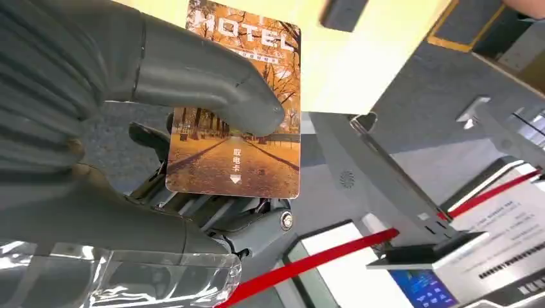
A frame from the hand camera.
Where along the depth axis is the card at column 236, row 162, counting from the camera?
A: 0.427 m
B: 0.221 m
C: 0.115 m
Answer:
C: 0.115 m
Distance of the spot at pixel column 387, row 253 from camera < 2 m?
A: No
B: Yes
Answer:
B: Yes
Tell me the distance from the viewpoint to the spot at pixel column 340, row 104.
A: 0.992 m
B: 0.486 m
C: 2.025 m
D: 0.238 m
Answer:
B: 0.486 m
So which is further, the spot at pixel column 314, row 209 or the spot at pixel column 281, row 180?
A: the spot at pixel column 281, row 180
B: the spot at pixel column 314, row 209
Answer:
B: the spot at pixel column 314, row 209
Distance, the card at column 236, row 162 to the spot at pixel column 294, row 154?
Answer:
0.026 m
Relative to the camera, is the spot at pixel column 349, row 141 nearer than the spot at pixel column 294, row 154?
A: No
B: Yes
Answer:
A: No
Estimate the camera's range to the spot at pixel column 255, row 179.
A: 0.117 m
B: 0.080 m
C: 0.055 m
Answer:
A: 0.117 m
